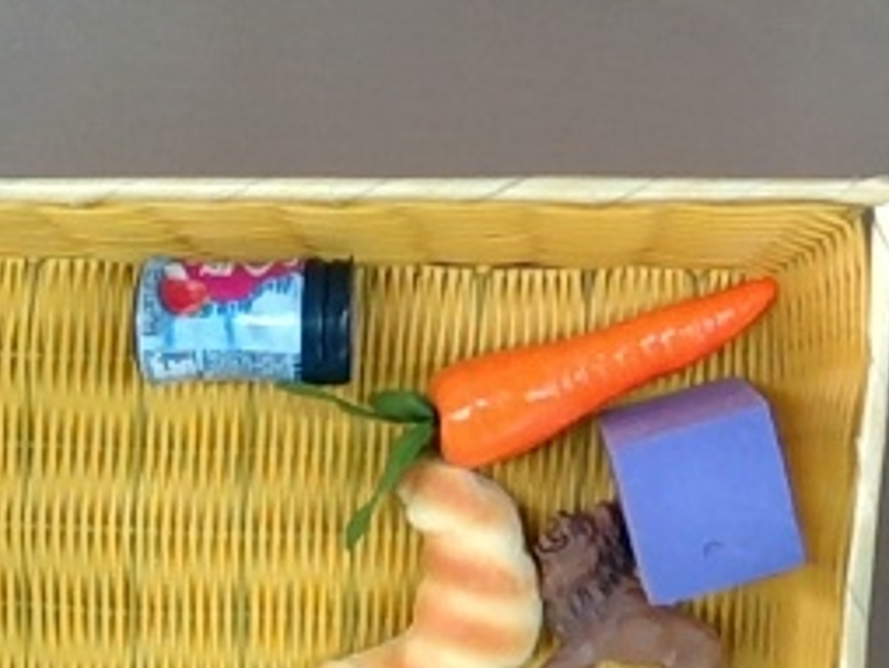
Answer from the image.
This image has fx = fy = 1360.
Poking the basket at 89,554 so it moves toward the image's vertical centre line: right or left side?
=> left
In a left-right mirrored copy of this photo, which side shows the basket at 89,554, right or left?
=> right
